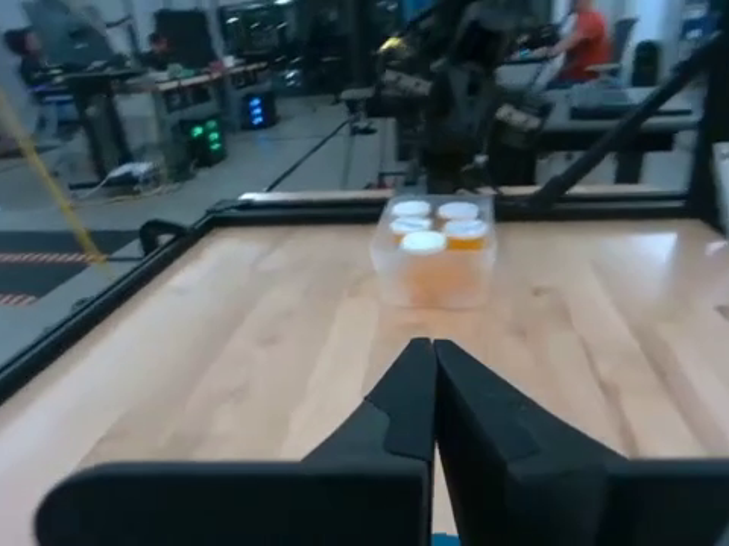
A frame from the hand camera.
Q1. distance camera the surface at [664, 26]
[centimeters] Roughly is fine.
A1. 331 cm

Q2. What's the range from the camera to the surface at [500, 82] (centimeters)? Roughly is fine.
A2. 49 cm

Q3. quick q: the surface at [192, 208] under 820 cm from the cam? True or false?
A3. true

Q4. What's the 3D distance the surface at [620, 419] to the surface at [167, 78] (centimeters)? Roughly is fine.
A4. 458 cm

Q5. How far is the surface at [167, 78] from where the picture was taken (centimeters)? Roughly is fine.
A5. 417 cm

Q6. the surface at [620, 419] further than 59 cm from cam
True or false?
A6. false

